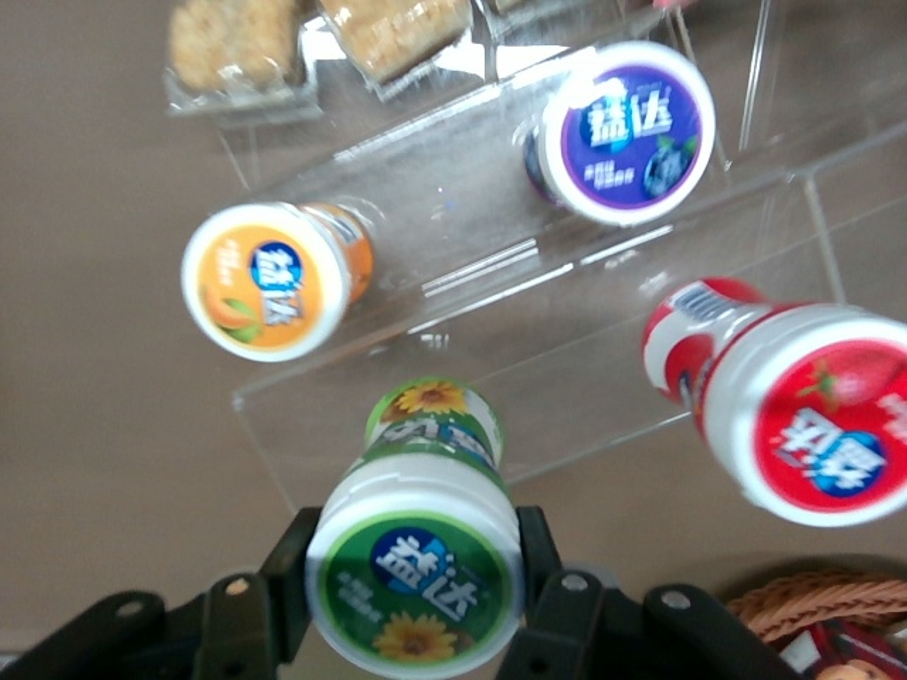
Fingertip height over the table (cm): 21.7
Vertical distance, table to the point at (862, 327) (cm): 23.0
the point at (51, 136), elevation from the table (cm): 0.0
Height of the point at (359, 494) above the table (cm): 24.0
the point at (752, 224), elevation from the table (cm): 7.5
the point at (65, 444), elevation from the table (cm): 0.0
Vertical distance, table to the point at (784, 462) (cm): 23.0
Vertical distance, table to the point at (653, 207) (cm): 16.9
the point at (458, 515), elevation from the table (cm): 24.5
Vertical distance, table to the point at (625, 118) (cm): 17.0
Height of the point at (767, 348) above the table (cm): 22.4
